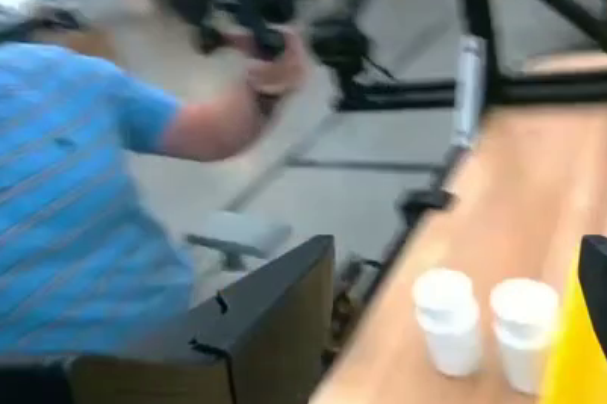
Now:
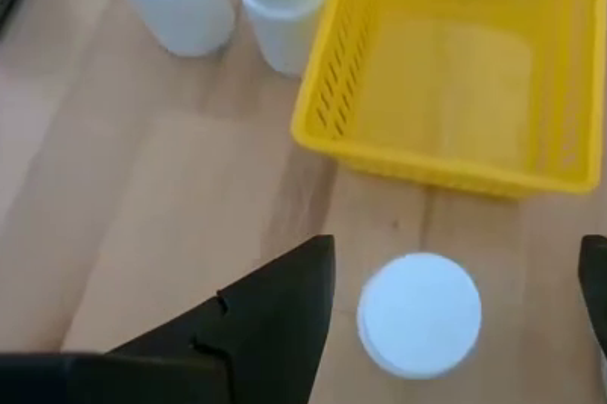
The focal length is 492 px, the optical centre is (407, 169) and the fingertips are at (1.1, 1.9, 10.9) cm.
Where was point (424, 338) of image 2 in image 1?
out of view
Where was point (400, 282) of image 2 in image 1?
out of view
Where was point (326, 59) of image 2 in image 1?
[559, 378]
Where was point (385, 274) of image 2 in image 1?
out of view
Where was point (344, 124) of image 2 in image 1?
out of view
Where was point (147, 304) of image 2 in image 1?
out of view
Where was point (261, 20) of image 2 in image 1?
[509, 350]
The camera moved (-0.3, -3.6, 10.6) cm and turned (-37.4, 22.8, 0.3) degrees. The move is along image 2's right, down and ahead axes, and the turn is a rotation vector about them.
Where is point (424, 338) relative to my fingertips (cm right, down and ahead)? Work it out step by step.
Same point in image 1: out of view, so can't triangulate
Depth by eye ≈ 14.4 cm
Right of the camera = (x − centre x) × depth / focal length = (424 − 407) × 14.4 / 492 = 0.5 cm
Down from the camera = (y − centre y) × depth / focal length = (338 − 169) × 14.4 / 492 = 4.9 cm
From the fingertips = (right, down, depth) − fingertips = (0.5, 4.9, 14.4) − (1.1, 1.9, 10.9) = (-0.6, 3.0, 3.5) cm
Would the fingertips close on that exact spot? no
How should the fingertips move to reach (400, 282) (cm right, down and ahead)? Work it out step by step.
Same point in image 1: out of view, so can't triangulate
Depth by eye ≈ 14.9 cm
Right of the camera = (x − centre x) × depth / focal length = (400 − 407) × 14.9 / 492 = -0.2 cm
Down from the camera = (y − centre y) × depth / focal length = (282 − 169) × 14.9 / 492 = 3.4 cm
From the fingertips = (right, down, depth) − fingertips = (-0.2, 3.4, 14.9) − (1.1, 1.9, 10.9) = (-1.3, 1.5, 4.0) cm
Would the fingertips close on that exact spot? no
